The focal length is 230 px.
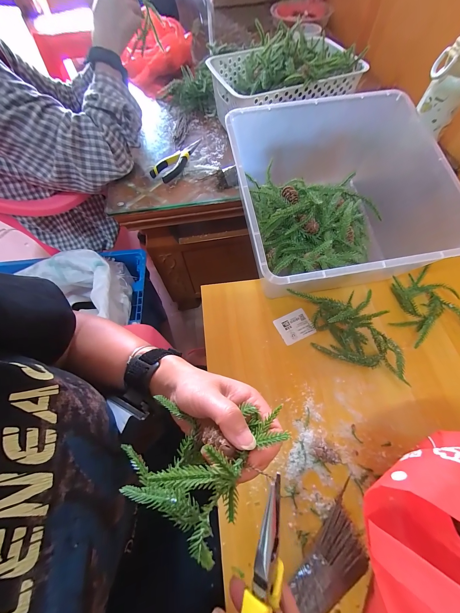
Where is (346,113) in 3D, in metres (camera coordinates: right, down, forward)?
(0.194, -0.321, 0.386)

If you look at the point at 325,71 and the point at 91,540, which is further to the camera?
the point at 325,71

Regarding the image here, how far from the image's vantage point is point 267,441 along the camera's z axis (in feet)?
0.518

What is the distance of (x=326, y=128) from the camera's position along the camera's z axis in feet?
1.323

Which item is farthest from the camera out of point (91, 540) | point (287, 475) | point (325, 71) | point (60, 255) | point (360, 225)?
point (60, 255)

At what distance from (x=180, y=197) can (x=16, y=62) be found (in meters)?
0.573

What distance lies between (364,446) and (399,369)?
0.376 ft

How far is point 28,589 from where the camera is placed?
0.456 feet

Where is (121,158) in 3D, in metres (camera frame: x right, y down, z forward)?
(-0.235, -0.319, 0.502)

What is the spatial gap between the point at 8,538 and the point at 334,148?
616 millimetres

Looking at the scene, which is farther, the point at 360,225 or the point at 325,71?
the point at 325,71

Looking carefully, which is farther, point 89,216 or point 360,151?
point 89,216

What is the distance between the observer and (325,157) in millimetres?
447

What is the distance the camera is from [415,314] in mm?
381

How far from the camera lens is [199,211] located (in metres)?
0.516

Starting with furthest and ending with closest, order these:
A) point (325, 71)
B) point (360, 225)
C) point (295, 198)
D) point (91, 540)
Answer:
1. point (325, 71)
2. point (360, 225)
3. point (295, 198)
4. point (91, 540)

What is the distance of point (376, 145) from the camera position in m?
0.429

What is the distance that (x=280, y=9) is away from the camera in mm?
963

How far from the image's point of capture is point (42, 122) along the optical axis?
1.406 feet

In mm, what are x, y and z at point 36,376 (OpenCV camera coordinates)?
(-148, 53, 178)

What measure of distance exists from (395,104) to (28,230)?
35.06 inches

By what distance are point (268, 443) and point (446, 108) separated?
0.703 metres

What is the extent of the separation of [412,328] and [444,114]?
1.488 feet
